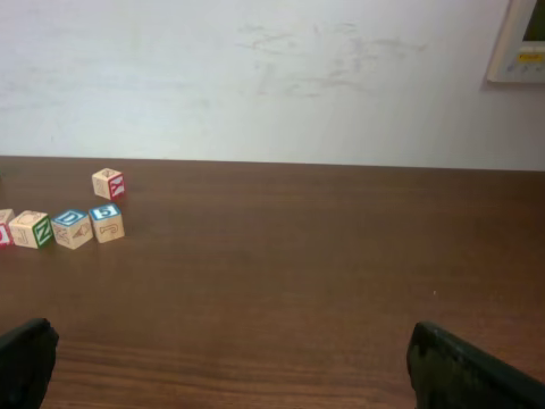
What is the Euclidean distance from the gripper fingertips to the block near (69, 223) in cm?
35.2 cm.
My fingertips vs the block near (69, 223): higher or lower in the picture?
Lower.
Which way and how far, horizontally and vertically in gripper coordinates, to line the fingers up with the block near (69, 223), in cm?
Left by 17.6 cm and down by 11.5 cm.
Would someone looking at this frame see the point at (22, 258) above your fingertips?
Yes.
